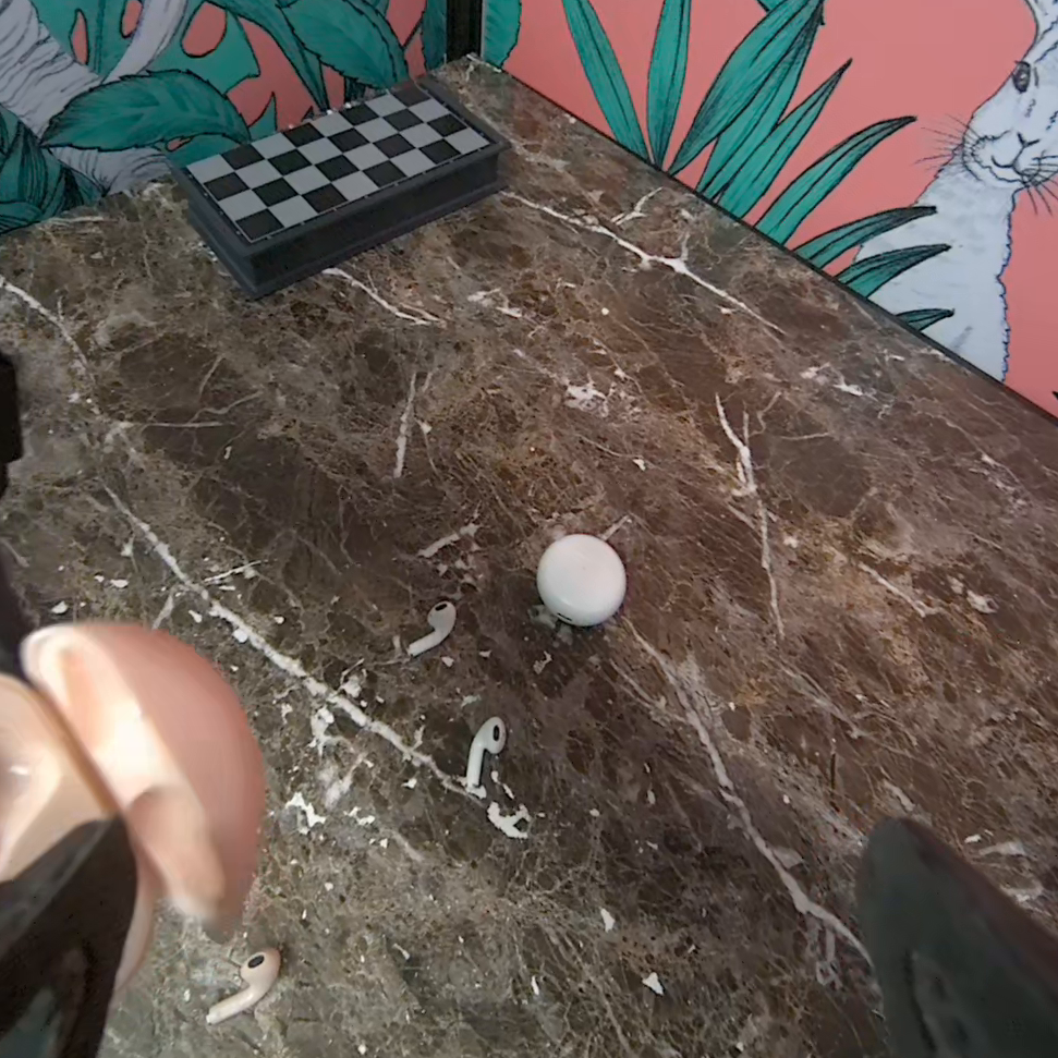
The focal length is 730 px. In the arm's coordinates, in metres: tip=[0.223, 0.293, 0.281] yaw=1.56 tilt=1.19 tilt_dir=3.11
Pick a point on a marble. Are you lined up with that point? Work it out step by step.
Marble: pixel (932, 623)
Where the gripper would land if it went straight down: (445, 1042)
Gap right in the image ≈ 0.273 m
Gap up in the image ≈ 0.177 m
Image right, in the arm's axes = (cos(yaw), sin(yaw)) = (cos(1.56), sin(1.56)) = (0.011, 1.000)
Image up, in the arm's axes = (-sin(yaw), cos(yaw)) = (-1.000, 0.011)
Move = gap right × image right + gap up × image up = 0.273 × (0.011, 1.000) + 0.177 × (-1.000, 0.011) = (-0.174, 0.275) m
Target = tip + move = (0.223, 0.293) + (-0.174, 0.275) = (0.049, 0.568) m
Distance to move = √((-0.174)² + 0.275²) = 0.325 m
Lined up (within 0.02 m)? 0.325 ≥ 0.02, so no
